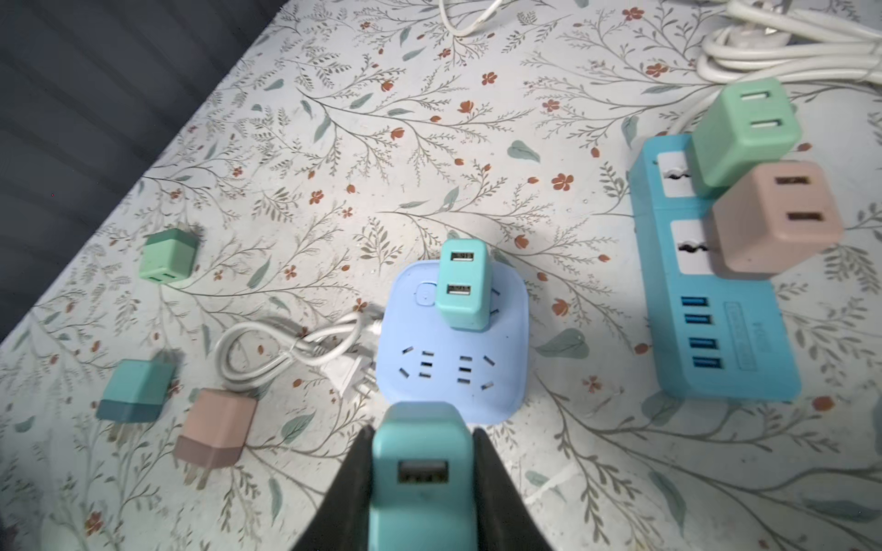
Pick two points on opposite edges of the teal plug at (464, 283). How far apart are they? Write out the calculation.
Real span ≈ 2.8 cm
Endpoints: (437, 282), (490, 285)
Apparent span = √((490 - 437)² + (285 - 282)²) = 53 px
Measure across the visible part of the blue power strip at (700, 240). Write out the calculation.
Real span ≈ 15.7 cm
Endpoints: (680, 135), (732, 398)
Apparent span = √((732 - 680)² + (398 - 135)²) = 268 px
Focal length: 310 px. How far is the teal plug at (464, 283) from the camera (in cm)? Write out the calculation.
Distance from the camera = focal length × real span / apparent span = 310 × 2.8 / 53 = 16.4 cm
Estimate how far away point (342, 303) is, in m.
0.267
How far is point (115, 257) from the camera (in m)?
0.371
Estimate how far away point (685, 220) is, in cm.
19.0
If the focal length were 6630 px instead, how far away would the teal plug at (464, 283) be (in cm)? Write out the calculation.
Distance from the camera = focal length × real span / apparent span = 6630 × 2.8 / 53 = 350.3 cm
